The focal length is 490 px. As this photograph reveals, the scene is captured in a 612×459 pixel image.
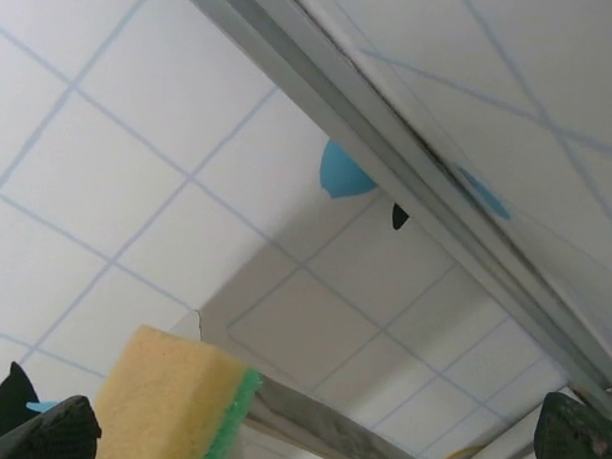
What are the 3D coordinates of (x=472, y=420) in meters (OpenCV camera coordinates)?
(0.152, 0.174, 0.434)

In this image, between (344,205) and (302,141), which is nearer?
(302,141)

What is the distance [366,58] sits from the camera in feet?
0.685

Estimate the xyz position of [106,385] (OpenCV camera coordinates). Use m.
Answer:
(-0.075, 0.059, 0.179)

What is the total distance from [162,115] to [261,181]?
0.211 feet

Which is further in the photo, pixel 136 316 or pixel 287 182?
pixel 136 316

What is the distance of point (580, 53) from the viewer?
3.59 inches

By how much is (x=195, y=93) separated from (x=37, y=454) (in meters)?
0.202

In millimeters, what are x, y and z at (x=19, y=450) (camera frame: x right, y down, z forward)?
(-43, 33, 70)

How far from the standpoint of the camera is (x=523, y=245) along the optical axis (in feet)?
0.918

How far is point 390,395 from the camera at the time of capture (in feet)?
1.296

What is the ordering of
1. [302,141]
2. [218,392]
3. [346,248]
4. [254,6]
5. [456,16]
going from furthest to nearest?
[346,248]
[302,141]
[254,6]
[218,392]
[456,16]

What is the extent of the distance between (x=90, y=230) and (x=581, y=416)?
256 mm

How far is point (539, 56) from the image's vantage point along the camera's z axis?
0.103 metres

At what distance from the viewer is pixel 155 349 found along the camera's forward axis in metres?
0.168

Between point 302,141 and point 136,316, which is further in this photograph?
point 136,316

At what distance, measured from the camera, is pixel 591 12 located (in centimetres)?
8.0

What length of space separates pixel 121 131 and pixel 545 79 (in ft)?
0.671

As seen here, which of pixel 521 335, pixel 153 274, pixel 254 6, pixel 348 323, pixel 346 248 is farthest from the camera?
pixel 521 335

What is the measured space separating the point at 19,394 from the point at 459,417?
1.158ft

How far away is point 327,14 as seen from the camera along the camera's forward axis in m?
0.198

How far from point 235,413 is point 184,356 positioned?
2.4cm

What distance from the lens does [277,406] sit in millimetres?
223
